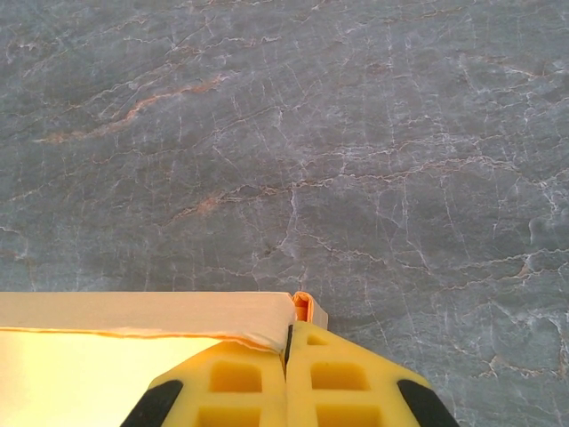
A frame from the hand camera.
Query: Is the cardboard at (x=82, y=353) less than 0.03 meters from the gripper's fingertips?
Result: no
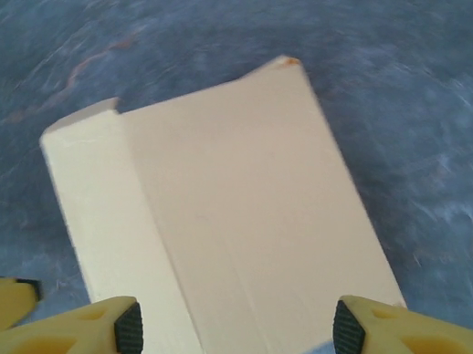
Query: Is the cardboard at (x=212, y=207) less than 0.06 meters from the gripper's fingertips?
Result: no
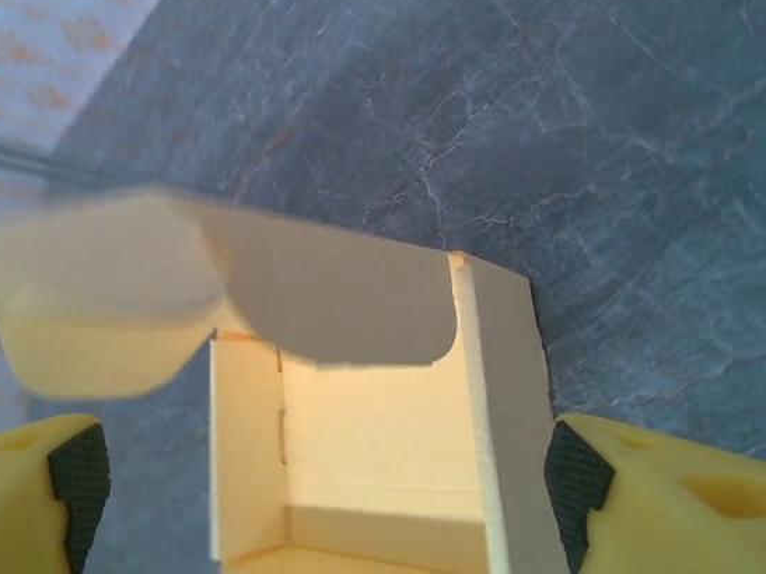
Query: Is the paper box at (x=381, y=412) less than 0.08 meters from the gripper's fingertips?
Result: no
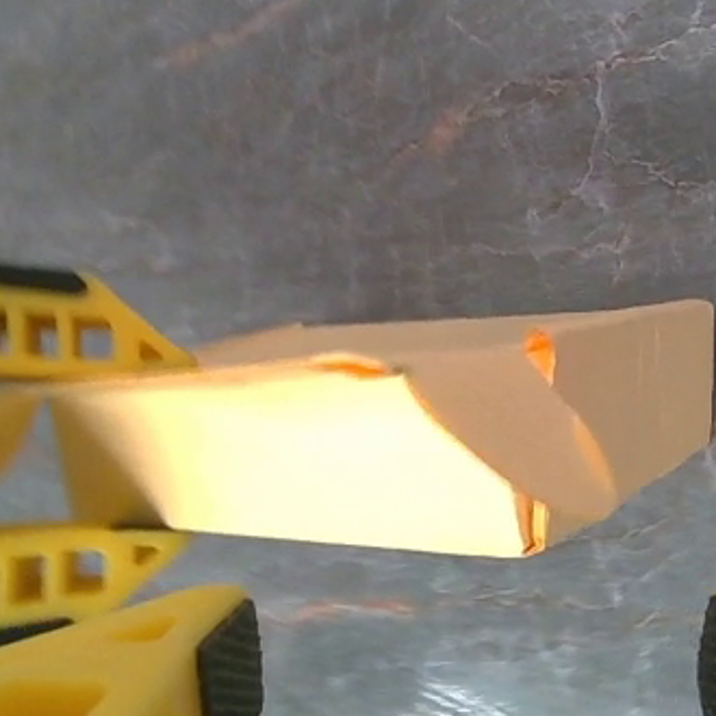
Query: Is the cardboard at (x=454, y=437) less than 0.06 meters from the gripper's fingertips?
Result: yes
